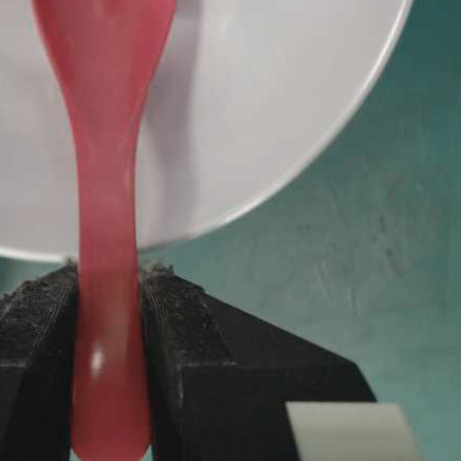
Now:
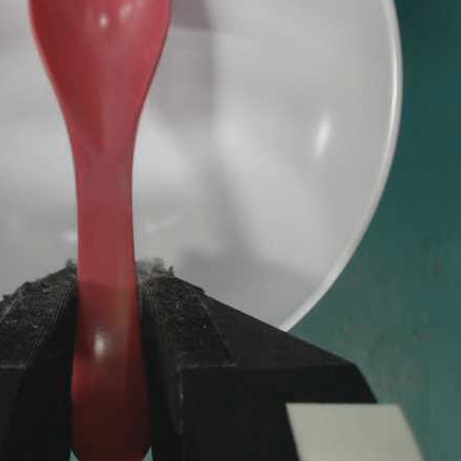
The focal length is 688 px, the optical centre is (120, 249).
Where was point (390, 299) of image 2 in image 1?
[415, 135]
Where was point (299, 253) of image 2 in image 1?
[317, 78]
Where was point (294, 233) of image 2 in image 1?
[311, 55]
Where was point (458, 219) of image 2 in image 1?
out of view
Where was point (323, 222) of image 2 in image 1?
[345, 40]
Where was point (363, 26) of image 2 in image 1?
out of view
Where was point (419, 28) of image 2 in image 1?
out of view
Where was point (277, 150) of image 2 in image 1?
out of view
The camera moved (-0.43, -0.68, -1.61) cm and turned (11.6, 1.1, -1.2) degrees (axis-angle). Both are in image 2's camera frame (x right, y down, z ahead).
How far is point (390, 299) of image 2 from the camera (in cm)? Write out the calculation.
Same point in image 1: (415, 135)
Lens distortion: small
With the camera's turn undone = (415, 135) rotated by (-11.6, -1.1, 1.2) degrees = (397, 282)
Parallax in y = 282 - 299 = -17 px
Pixels from centre = 282 - 249 = 33 px
Depth = (focal length * move down - pixels from centre * move ahead) / parallax = (688 * (-0.68) - 33 * (-1.61)) / (-17) = (-467.84 - (-53.13)) / (-17) = -414.71 / (-17) = 24.4 cm
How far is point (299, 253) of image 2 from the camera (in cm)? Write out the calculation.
Same point in image 1: (317, 78)
Lens distortion: small
With the camera's turn undone = (317, 78) rotated by (-11.6, -1.1, 1.2) degrees = (299, 225)
Parallax in y = 225 - 253 = -28 px
Pixels from centre = 225 - 249 = -24 px
Depth = (focal length * move down - pixels from centre * move ahead) / parallax = (688 * (-0.68) - (-24) * (-1.61)) / (-28) = (-467.84 - 38.64) / (-28) = -506.48 / (-28) = 18.1 cm
